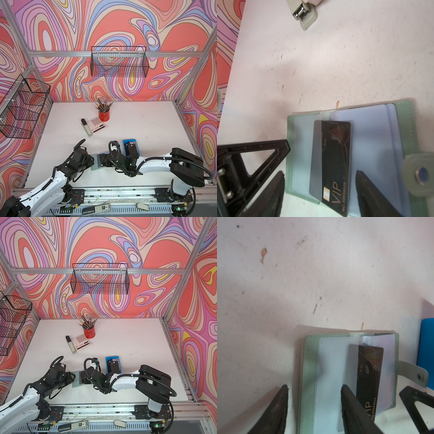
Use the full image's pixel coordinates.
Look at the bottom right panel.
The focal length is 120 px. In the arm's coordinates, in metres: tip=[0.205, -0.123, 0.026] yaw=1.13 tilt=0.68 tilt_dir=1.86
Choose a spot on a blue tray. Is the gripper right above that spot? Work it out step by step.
Blue tray: pixel (433, 352)
Spot straight below the gripper: (305, 385)
Gap right in the image: about 0.236 m
Gap up in the image: about 0.000 m
Image right, in the arm's axes = (cos(yaw), sin(yaw)) = (cos(1.13), sin(1.13)) = (0.427, 0.904)
Image up, in the arm's axes = (-sin(yaw), cos(yaw)) = (-0.904, 0.427)
Move = gap right * image right + gap up * image up = 0.236 * (0.427, 0.904) + 0.000 * (-0.904, 0.427) = (0.101, 0.213) m
New position = tip + move = (0.205, -0.123) + (0.101, 0.213) = (0.306, 0.090) m
Length of the move = sqrt(0.101^2 + 0.213^2) = 0.236 m
Lined up (within 0.02 m)? 0.236 >= 0.02, so no
